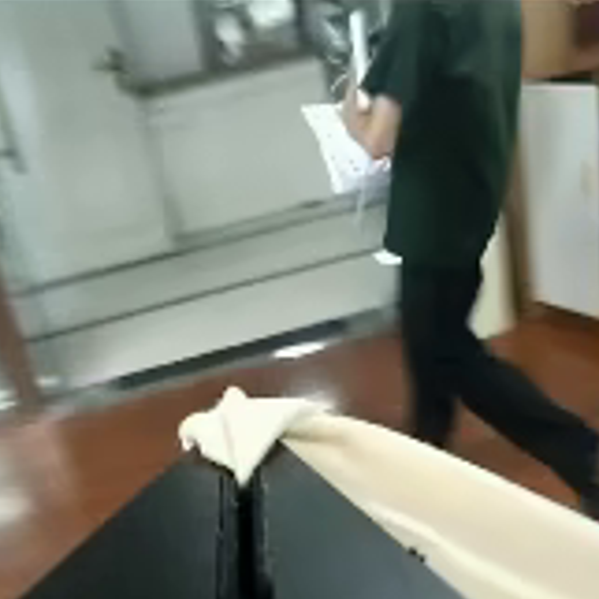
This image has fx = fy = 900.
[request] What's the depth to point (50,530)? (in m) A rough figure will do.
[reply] 2.3
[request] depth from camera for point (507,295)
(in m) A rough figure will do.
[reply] 2.8
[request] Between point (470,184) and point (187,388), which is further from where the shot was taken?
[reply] point (187,388)
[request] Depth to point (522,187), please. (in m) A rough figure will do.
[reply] 2.7
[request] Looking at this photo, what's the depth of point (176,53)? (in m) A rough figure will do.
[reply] 2.7
